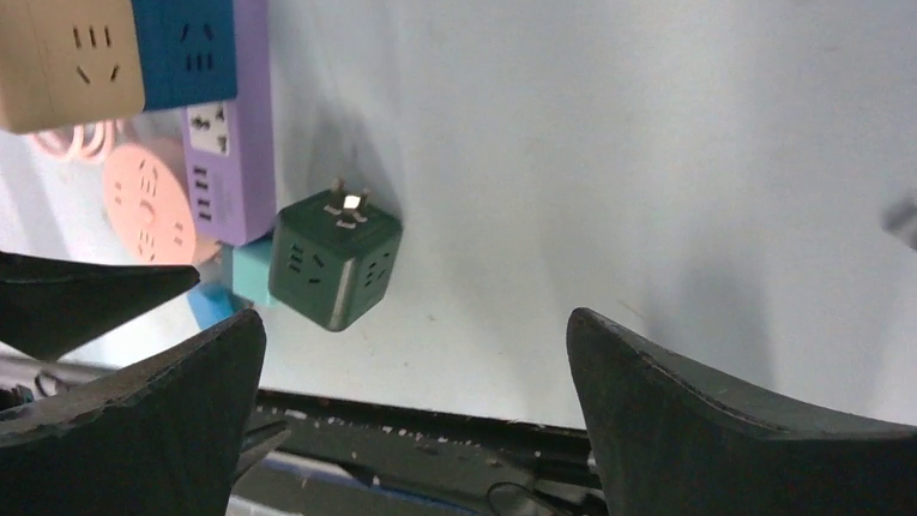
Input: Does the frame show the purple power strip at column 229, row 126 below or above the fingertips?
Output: above
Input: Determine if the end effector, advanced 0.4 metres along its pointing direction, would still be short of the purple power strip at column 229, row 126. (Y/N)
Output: N
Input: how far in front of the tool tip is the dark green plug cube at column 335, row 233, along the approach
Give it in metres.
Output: 0.105 metres
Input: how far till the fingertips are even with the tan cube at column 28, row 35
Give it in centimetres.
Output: 10.1 centimetres
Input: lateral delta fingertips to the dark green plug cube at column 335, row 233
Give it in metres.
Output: left: 0.042 metres
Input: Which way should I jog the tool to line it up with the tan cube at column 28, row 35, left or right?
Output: left
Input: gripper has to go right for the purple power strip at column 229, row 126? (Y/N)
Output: N
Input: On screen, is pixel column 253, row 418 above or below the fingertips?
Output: below
